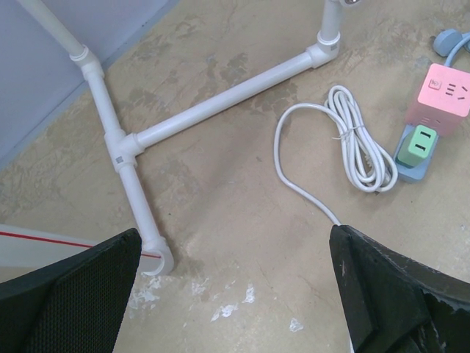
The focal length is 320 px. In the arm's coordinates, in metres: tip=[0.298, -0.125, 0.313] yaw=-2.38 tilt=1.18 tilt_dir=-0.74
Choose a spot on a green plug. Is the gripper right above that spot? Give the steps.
Green plug: at (415, 151)
Spot straight below the gripper: (287, 269)
Error right in the picture ≈ 0.161 m
Error up in the picture ≈ 0.128 m
Picture right, in the arm's axes = (cos(yaw), sin(yaw)) = (cos(-2.38), sin(-2.38)) = (-0.724, -0.690)
Picture up, in the arm's axes = (-sin(yaw), cos(yaw)) = (0.690, -0.724)
Move = error right × picture right + error up × picture up = 0.161 × (-0.724, -0.690) + 0.128 × (0.690, -0.724) = (-0.028, -0.204) m
Goal = tip + move = (0.298, -0.125) + (-0.028, -0.204) = (0.270, -0.329) m
Distance to move = √((-0.028)² + (-0.204)²) = 0.206 m
Lined up (within 0.02 m)? 0.206 ≥ 0.02, so no
